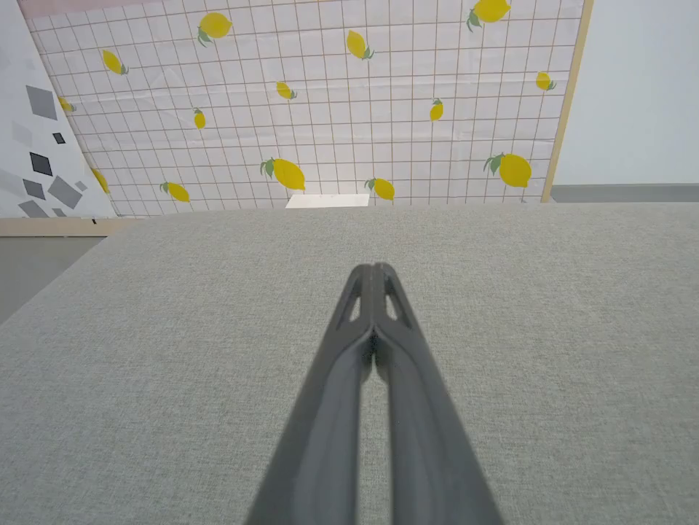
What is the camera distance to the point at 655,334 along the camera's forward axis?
24.2 cm

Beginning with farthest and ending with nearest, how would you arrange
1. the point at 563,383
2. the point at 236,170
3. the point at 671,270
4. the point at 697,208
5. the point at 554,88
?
the point at 236,170 > the point at 554,88 > the point at 697,208 > the point at 671,270 > the point at 563,383

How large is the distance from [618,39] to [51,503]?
1285mm

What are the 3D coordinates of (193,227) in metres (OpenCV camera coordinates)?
(-0.198, -0.044, 0.452)

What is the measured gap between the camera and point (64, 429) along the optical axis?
23.5cm

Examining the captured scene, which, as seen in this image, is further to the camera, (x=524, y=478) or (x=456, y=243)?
(x=456, y=243)

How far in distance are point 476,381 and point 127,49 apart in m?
1.03

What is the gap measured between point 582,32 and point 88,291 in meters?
0.97

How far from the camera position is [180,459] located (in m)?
0.21

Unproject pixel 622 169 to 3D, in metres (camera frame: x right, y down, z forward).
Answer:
(0.829, -0.283, 1.038)

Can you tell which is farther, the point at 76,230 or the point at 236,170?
the point at 76,230

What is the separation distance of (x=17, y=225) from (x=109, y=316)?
130.5 centimetres

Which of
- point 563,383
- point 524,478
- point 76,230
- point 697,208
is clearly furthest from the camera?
point 76,230

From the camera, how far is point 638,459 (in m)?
0.18

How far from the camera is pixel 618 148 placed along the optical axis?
3.293 feet

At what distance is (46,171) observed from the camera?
41.61 inches

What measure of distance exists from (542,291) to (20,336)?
46.2 centimetres

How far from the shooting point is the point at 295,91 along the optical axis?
83.5 cm

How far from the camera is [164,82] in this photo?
33.63 inches

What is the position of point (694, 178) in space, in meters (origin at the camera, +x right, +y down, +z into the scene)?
(1.064, -0.259, 1.028)

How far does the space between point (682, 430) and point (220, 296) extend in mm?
339

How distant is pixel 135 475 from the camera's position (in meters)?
0.21

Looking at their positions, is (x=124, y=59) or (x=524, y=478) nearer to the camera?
(x=524, y=478)
